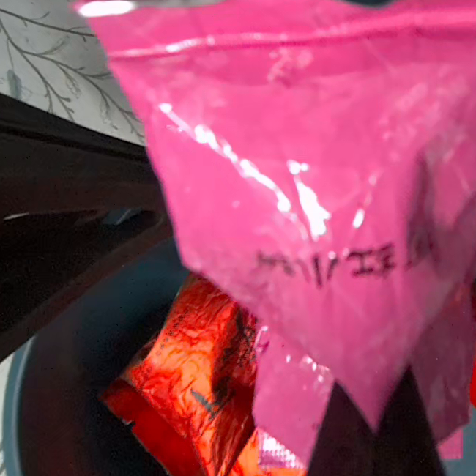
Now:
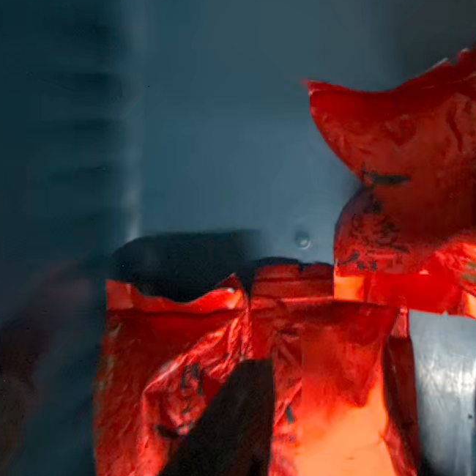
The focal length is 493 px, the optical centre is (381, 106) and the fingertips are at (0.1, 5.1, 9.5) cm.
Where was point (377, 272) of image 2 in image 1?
[475, 343]
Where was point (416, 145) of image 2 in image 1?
out of view
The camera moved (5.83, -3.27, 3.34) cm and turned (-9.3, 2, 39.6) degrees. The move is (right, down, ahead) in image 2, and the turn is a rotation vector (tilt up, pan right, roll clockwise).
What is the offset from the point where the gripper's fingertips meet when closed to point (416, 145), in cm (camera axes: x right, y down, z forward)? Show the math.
Match in image 1: out of view, so can't triangulate
Depth by eye ≈ 12.0 cm
Right of the camera = (x − centre x) × depth / focal length = (416 − 381) × 12.0 / 493 = 0.9 cm
Down from the camera = (y − centre y) × depth / focal length = (145 − 106) × 12.0 / 493 = 0.9 cm
From the fingertips = (right, down, depth) − fingertips = (0.9, 0.9, 12.0) − (0.1, 5.1, 9.5) = (0.8, -4.2, 2.5) cm
Between the fingers? no
